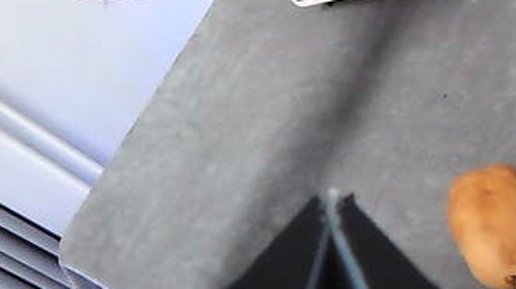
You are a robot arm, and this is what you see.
Query: Tell me the sideways offset of the potato relative to the end effector. Round it. Tell me briefly.
Result: 0.10 m to the right, more or less.
Query: What forward distance along the tool axis separates the fingertips from the potato? Round it. Tell me briefly.
Result: Approx. 0.25 m.
Query: To aim the TCP right at the potato, is that up or down in the image? Tell me briefly.
Result: Go down.
